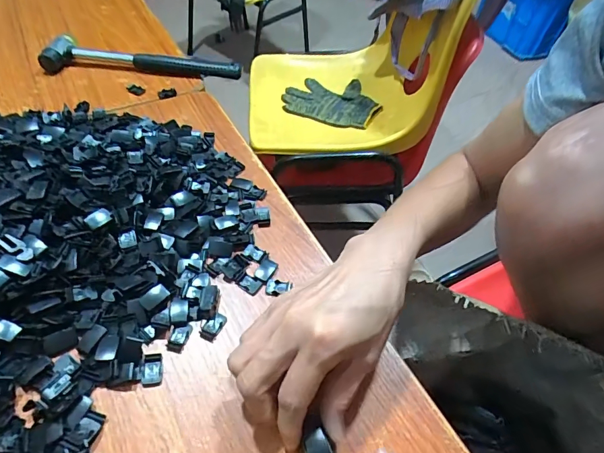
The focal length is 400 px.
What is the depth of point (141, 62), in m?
0.48
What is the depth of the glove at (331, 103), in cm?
83.6
